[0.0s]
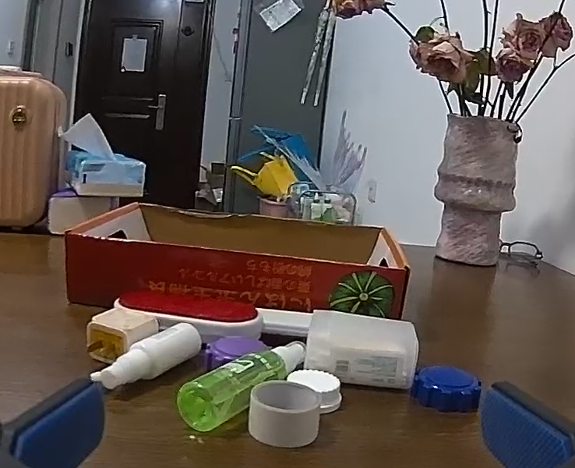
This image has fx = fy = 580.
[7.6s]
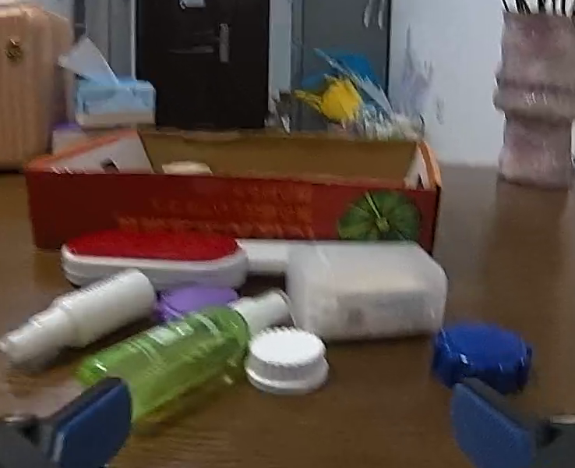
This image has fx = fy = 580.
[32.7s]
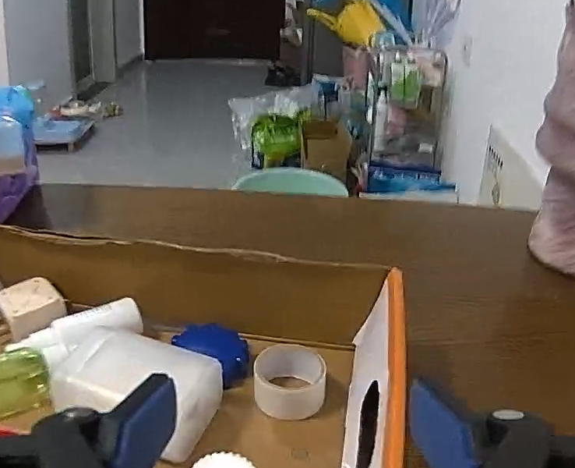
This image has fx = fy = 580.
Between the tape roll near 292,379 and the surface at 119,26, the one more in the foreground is the tape roll near 292,379.
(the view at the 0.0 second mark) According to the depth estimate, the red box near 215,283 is 534 millimeters from the camera.
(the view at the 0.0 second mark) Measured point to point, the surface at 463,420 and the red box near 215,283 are 258 millimeters apart.
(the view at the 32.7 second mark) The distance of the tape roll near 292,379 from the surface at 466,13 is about 1722 millimeters.
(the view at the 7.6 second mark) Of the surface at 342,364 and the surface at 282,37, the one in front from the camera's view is the surface at 342,364.
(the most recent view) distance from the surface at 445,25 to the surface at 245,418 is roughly 1997 millimeters
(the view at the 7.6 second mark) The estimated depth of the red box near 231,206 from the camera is 420 millimeters.
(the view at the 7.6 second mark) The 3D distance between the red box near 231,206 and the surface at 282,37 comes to 4696 millimeters.
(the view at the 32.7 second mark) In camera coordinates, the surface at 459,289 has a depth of 475 millimeters.
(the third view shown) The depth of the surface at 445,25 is 2017 millimeters.
